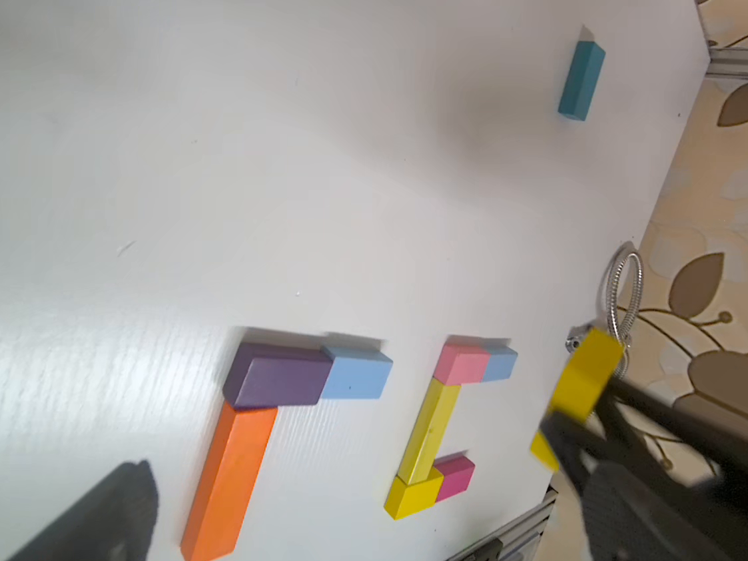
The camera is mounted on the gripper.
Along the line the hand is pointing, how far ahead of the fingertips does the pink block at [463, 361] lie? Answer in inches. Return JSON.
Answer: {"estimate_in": 9.3}
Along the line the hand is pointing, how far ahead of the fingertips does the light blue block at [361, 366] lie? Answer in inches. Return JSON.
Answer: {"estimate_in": 6.4}
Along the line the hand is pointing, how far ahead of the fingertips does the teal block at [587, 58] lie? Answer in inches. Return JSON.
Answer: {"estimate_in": 13.7}
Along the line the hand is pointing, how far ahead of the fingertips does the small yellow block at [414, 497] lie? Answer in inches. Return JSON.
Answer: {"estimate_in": 7.6}
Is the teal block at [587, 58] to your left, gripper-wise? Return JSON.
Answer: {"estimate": false}
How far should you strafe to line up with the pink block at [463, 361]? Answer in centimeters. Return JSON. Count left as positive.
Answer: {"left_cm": -7.9}
